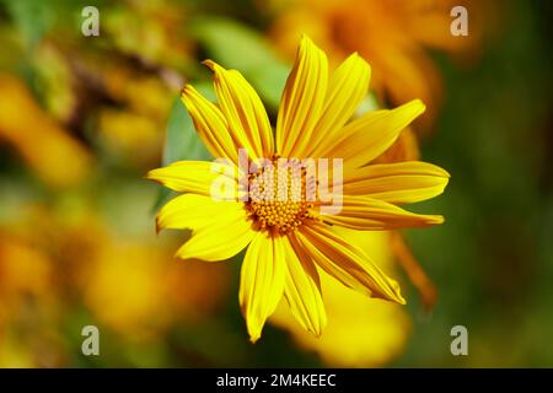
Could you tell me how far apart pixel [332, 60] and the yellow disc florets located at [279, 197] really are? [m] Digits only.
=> 0.05
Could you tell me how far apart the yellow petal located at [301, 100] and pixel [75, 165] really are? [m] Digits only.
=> 0.09
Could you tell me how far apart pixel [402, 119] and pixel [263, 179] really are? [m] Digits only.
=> 0.05
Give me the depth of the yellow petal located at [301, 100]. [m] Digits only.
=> 0.44
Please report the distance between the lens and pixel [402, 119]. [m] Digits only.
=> 0.45
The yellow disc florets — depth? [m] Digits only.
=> 0.44
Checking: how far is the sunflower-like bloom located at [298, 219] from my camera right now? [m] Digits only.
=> 0.45
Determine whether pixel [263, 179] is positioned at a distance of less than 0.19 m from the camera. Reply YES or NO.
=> NO.
